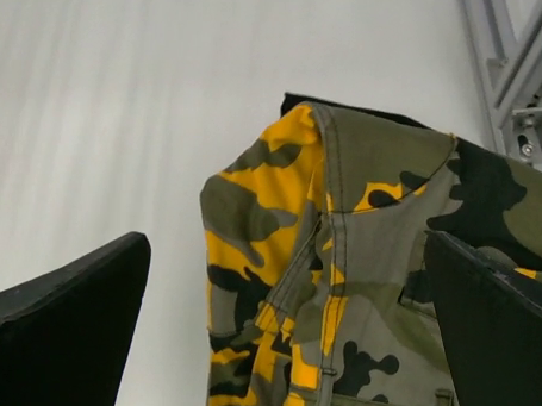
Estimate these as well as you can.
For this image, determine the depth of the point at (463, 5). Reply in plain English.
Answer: The depth of the point at (463, 5) is 0.541 m.
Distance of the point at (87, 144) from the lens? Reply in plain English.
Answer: The range from the camera to the point at (87, 144) is 0.563 m.
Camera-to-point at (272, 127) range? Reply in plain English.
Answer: The z-distance from the camera to the point at (272, 127) is 0.314 m.
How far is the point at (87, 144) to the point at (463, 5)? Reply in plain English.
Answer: A string stretched from the point at (87, 144) to the point at (463, 5) would measure 0.484 m.
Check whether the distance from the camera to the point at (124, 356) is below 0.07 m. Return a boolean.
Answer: false
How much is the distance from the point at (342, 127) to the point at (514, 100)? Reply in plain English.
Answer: The segment joining the point at (342, 127) and the point at (514, 100) has a length of 0.216 m.
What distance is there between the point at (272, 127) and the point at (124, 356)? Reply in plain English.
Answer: The point at (272, 127) and the point at (124, 356) are 0.207 m apart.
